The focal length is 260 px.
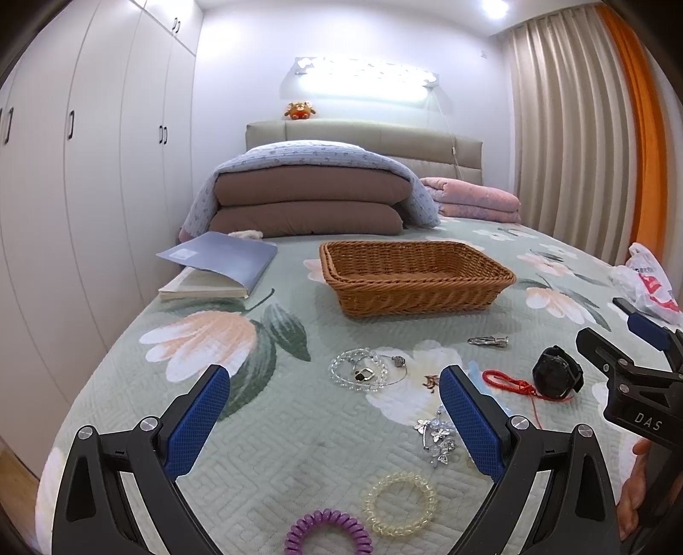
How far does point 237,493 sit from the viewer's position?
13.2 centimetres

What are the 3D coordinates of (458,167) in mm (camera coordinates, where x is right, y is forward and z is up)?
(979, 1788, 1006)

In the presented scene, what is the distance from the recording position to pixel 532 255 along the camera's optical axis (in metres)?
0.70

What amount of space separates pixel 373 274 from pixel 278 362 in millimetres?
252

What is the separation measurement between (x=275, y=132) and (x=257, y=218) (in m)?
1.25

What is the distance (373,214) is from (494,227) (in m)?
0.79

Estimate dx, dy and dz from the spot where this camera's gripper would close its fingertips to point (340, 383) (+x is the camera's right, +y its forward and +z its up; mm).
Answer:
(4, 109, -51)

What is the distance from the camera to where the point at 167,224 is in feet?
4.75

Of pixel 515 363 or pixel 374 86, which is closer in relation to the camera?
pixel 515 363

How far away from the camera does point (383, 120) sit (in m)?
1.75

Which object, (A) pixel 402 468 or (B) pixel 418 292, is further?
(B) pixel 418 292

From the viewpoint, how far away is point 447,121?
176.4 centimetres

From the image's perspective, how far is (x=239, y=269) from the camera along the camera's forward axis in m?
0.43

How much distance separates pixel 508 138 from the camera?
1.82 metres

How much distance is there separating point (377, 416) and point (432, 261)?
0.35 metres

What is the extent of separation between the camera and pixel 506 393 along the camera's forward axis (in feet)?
0.69

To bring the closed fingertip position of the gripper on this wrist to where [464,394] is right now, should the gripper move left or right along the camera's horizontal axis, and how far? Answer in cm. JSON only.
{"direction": "right", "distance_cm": 4.8}

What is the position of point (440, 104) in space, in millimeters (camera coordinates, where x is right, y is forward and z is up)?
(885, 1701, 1598)

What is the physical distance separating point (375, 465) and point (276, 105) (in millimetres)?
2195

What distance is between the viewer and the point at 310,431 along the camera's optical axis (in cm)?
18.8

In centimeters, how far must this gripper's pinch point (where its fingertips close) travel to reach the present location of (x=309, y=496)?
10.3

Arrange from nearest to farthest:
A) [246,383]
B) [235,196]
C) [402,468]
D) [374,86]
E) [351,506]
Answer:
[351,506], [402,468], [246,383], [235,196], [374,86]

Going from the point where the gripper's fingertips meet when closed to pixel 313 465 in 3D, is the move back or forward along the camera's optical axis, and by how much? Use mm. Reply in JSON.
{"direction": "forward", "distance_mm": 29}

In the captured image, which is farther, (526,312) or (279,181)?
(279,181)

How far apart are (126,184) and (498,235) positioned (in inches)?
70.83

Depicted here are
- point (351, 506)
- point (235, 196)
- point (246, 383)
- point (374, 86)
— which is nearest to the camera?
point (351, 506)

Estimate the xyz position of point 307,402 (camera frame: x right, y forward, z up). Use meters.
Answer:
(-0.026, 0.218, -0.097)
